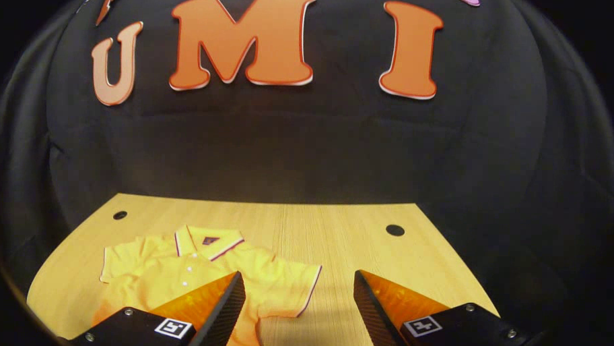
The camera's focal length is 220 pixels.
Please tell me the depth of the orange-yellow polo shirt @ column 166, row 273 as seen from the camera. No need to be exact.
Roughly 32 centimeters
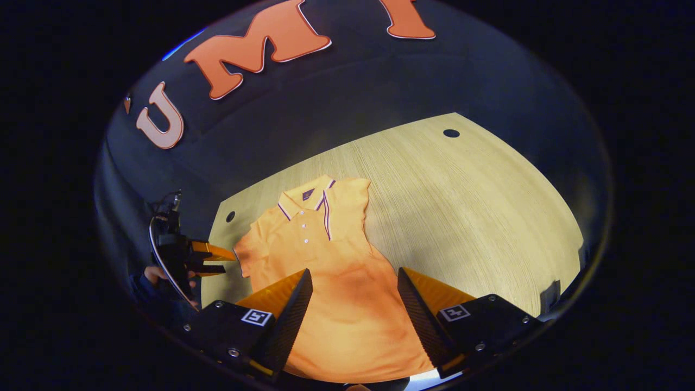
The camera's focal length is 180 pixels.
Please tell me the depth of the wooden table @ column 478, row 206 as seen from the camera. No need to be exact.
Roughly 27 centimeters
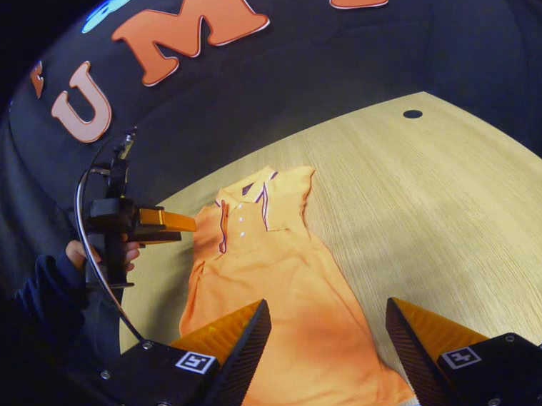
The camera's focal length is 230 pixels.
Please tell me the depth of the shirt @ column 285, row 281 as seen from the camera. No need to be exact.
Roughly 31 centimeters
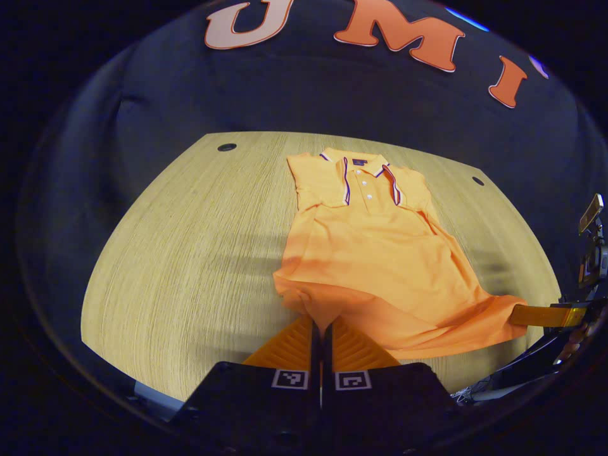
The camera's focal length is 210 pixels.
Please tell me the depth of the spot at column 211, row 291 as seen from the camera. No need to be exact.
Roughly 23 centimeters
